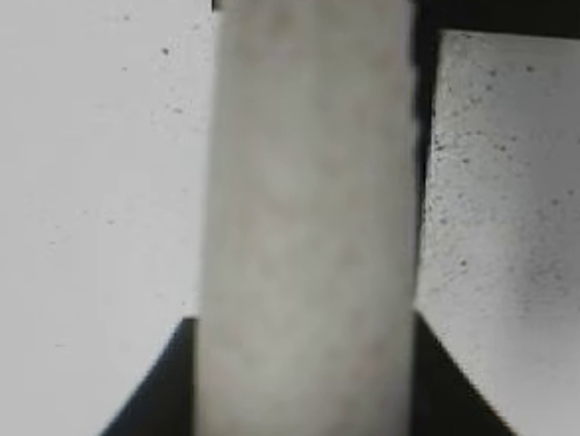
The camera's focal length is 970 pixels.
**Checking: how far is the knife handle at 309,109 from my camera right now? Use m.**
Its depth is about 0.086 m.

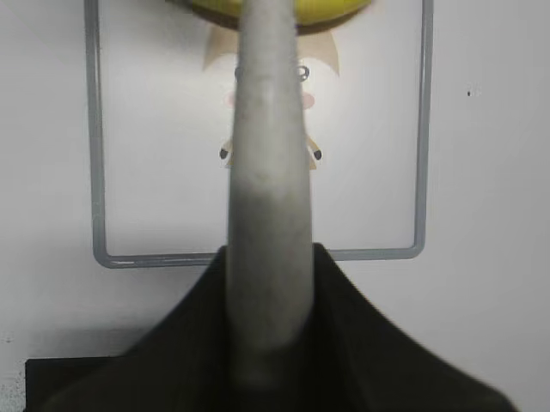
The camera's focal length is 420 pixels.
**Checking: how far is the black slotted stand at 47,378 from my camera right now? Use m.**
Its depth is about 0.273 m.

